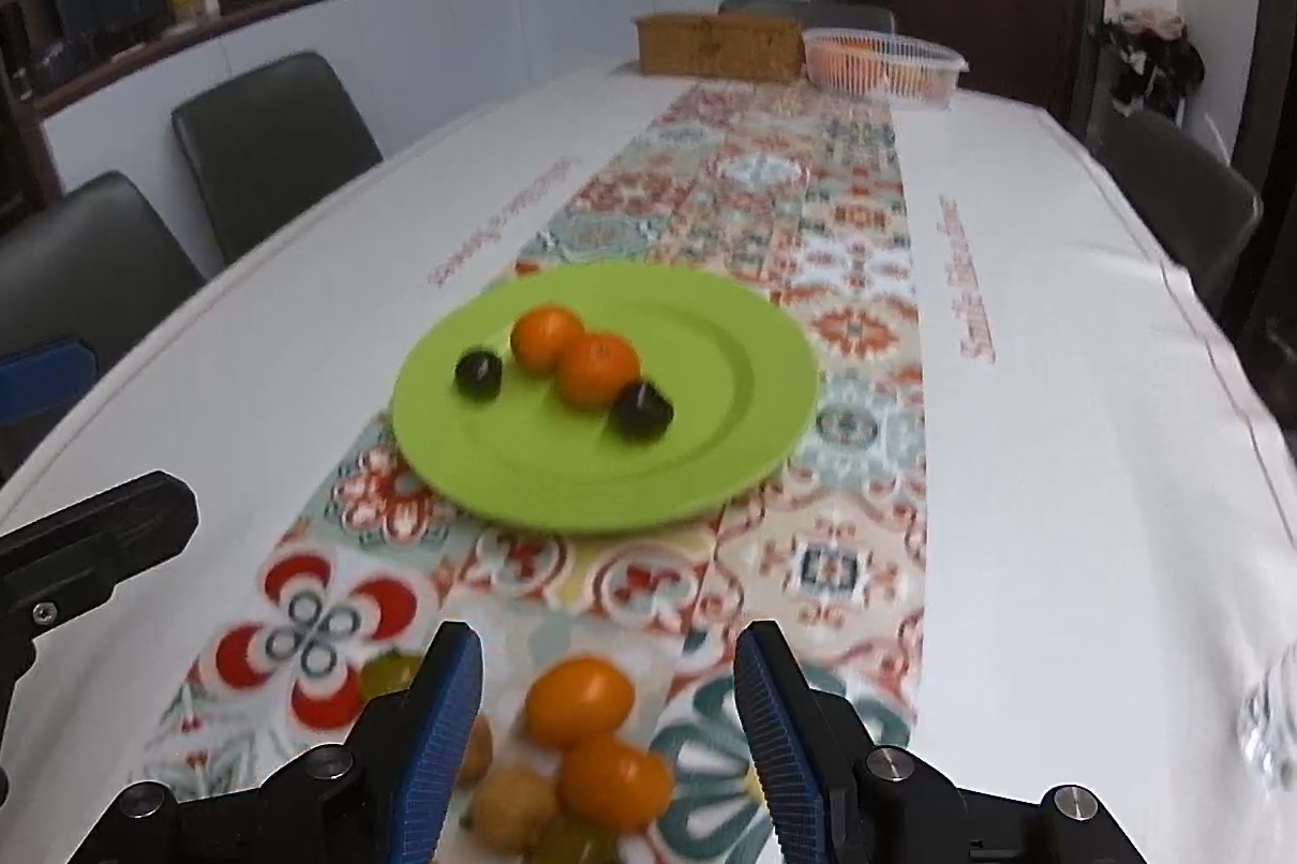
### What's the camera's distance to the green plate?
31.0 cm

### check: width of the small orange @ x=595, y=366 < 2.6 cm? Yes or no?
No

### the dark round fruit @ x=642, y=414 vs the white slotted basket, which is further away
The white slotted basket

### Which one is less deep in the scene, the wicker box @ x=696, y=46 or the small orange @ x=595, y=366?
The small orange

